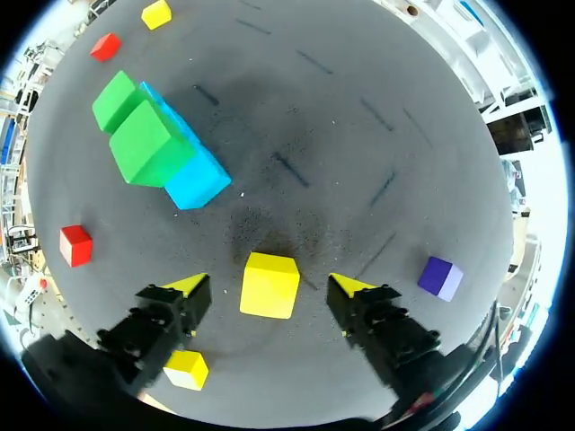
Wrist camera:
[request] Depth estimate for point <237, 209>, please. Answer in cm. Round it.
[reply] approx. 12 cm
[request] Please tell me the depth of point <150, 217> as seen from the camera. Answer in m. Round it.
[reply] approx. 0.12 m
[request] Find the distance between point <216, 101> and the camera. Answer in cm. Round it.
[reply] approx. 12 cm
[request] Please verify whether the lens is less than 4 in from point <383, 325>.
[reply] yes
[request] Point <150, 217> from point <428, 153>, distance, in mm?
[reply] approx. 234 mm
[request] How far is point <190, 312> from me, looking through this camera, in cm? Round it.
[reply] approx. 7 cm
